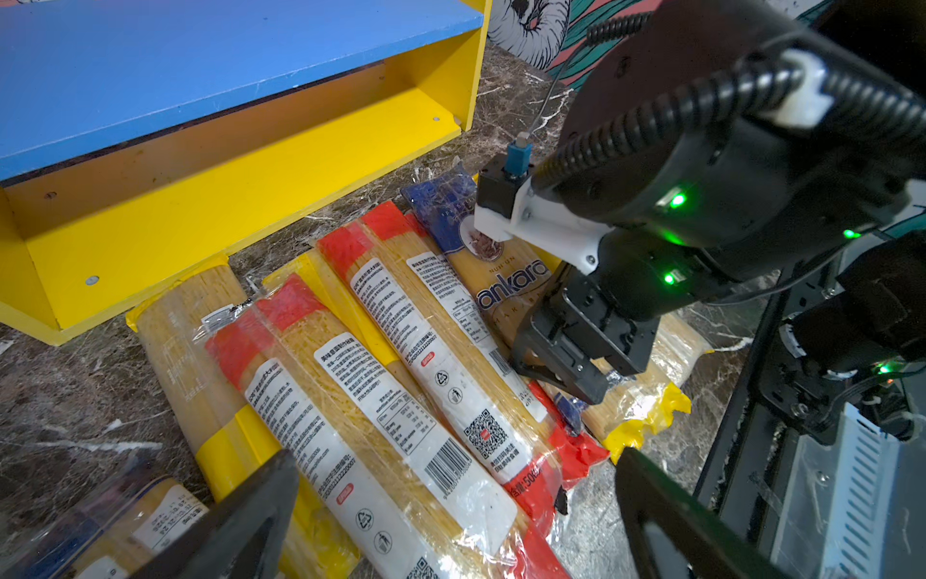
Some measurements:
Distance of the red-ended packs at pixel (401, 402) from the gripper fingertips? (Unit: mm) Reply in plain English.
Measured at the fingertips, my distance to the red-ended packs at pixel (401, 402) is 133 mm.

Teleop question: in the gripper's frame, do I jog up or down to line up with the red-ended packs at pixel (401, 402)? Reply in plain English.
In gripper coordinates, pointing straight at the red-ended packs at pixel (401, 402) requires the gripper to move down.

